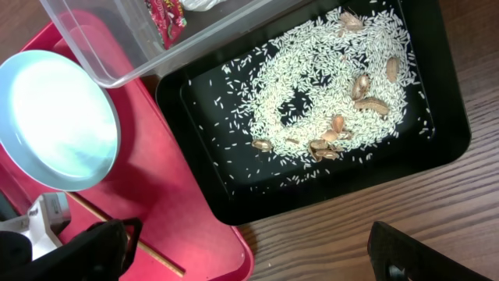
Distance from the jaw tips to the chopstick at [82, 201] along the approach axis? about 0.226 meters
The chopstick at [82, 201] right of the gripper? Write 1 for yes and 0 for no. 0
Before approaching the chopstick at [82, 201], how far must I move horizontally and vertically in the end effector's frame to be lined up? left by 0.245 meters, down by 0.166 meters
